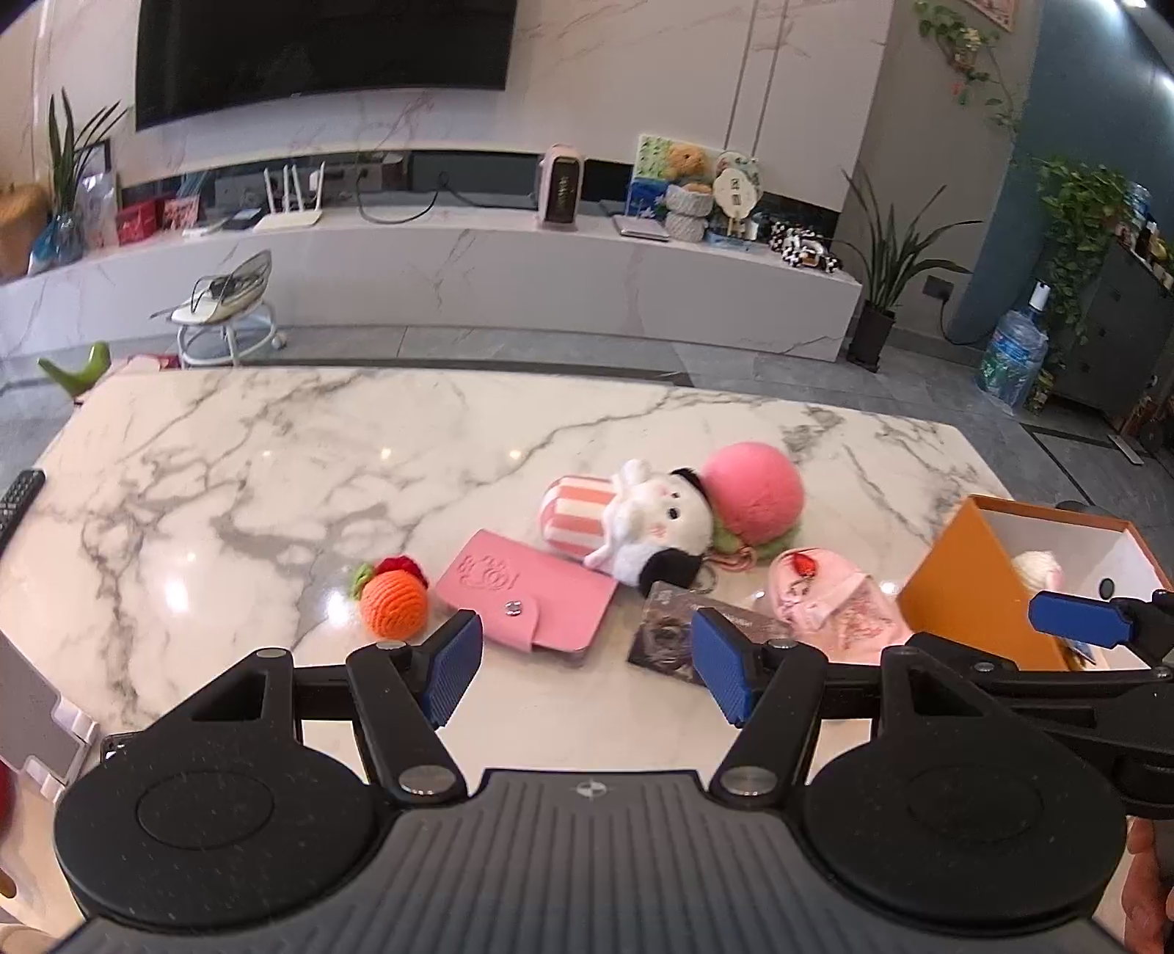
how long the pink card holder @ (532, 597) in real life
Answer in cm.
10.1cm or so.

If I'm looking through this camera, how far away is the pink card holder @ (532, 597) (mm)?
It's 330mm away.

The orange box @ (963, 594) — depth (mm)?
Looks like 318mm.

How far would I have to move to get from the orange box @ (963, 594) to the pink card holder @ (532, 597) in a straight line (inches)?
Approximately 11.8in.

